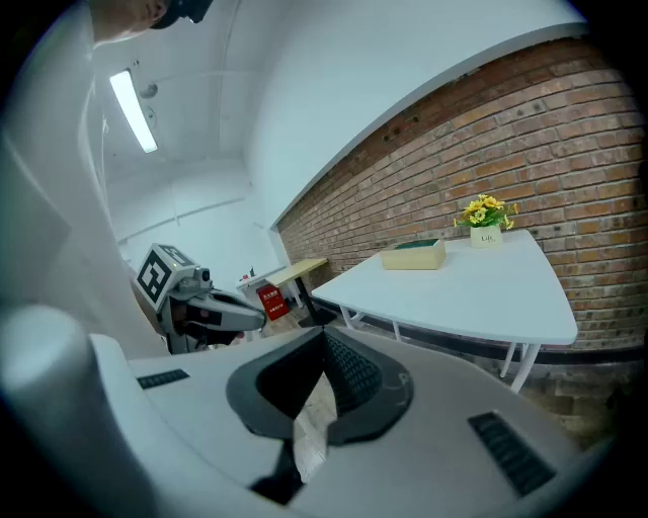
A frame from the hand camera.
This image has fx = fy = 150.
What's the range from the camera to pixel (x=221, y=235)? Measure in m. 2.320
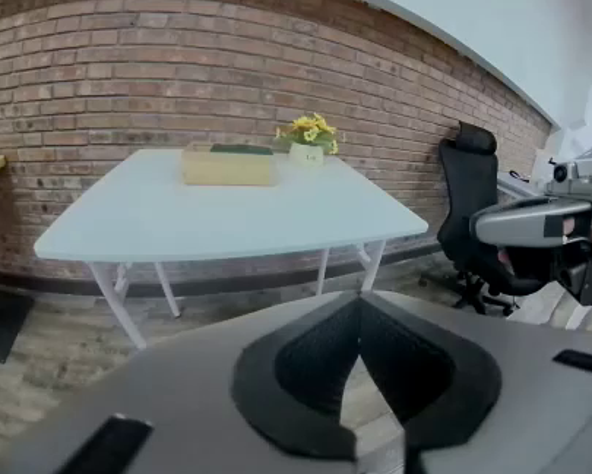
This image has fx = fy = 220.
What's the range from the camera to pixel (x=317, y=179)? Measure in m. 0.662
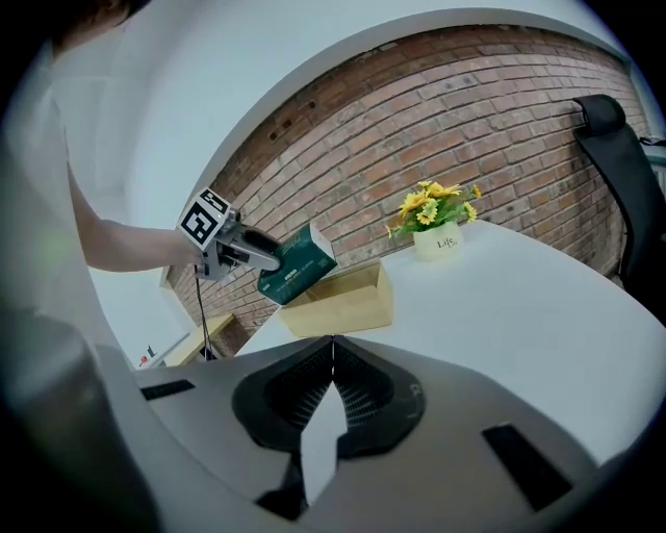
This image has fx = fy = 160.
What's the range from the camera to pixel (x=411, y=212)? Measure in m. 0.357
